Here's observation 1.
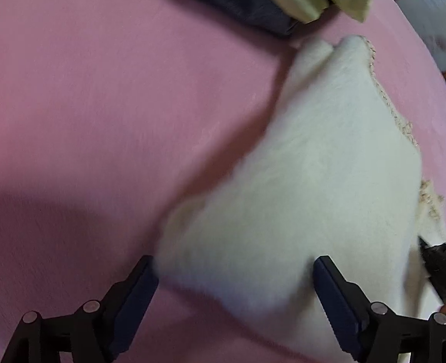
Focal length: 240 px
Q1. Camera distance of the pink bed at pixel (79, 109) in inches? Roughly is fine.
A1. 5

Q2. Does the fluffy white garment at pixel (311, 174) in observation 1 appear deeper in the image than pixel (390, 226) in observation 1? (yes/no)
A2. no

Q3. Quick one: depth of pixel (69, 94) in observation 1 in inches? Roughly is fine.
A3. 4

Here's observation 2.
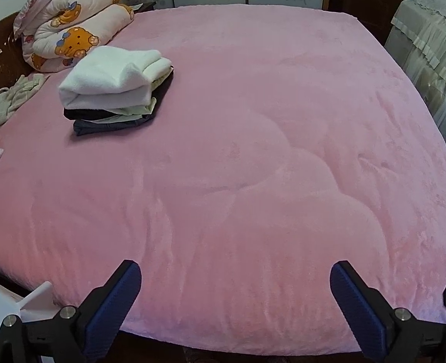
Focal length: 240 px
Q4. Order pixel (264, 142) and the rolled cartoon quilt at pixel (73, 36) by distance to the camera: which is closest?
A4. pixel (264, 142)

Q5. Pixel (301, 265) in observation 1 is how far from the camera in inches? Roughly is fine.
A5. 5

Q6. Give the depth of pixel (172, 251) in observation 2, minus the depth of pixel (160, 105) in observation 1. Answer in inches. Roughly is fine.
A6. 11

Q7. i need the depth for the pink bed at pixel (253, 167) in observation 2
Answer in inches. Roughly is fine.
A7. 20

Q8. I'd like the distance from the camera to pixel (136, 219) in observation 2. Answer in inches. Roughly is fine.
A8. 18

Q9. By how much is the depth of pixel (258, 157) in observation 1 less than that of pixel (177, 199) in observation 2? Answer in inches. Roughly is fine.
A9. 14

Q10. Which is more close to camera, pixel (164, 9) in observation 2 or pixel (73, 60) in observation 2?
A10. pixel (73, 60) in observation 2

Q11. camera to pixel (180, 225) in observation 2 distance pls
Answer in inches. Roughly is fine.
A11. 18

